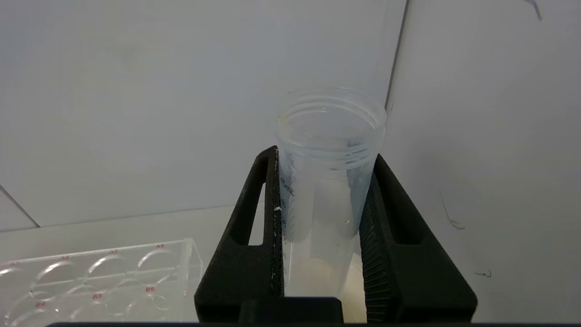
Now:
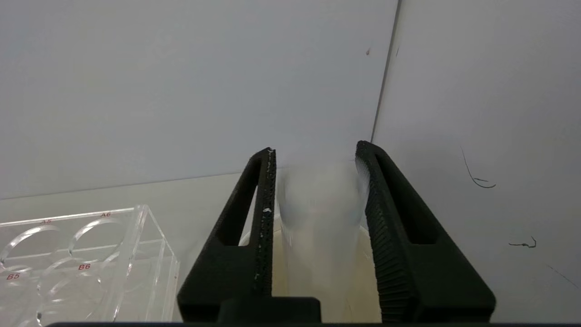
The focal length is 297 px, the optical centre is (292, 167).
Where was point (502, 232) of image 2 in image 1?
[470, 264]
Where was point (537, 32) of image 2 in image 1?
[486, 126]
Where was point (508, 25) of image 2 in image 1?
[469, 115]
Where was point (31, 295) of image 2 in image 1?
[112, 311]
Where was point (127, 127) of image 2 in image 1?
[166, 167]
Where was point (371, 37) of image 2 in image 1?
[370, 96]
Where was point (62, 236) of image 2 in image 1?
[128, 263]
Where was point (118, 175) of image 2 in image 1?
[154, 205]
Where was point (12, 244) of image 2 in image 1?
[89, 270]
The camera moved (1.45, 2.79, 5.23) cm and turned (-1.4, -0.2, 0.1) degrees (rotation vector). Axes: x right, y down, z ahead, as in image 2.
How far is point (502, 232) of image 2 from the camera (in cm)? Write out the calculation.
In image 1: (470, 264)
Lens distortion: small
Without the rotation = (470, 264) rotated by (1.4, 0.2, -0.1) degrees = (470, 256)
Parallax in x = 470 - 502 = -32 px
Pixels from centre = 470 - 292 = 178 px
Depth = (focal length × move right - pixels from centre × move ahead) / parallax = (297 × 1.45 - 178 × 5.23) / (-32) = (430.65 - 930.94) / (-32) = -500.29 / (-32) = 15.6 cm
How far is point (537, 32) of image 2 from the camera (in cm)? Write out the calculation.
In image 1: (486, 126)
Lens distortion: small
Without the rotation = (486, 126) rotated by (1.4, 0.2, -0.1) degrees = (488, 118)
Parallax in y = 118 - 32 = 86 px
Pixels from centre = 118 - 167 = -49 px
Depth = (focal length × move down - pixels from centre × move ahead) / parallax = (297 × 2.79 - (-49) × 5.23) / 86 = (828.63 - (-256.27)) / 86 = 1084.9 / 86 = 12.6 cm
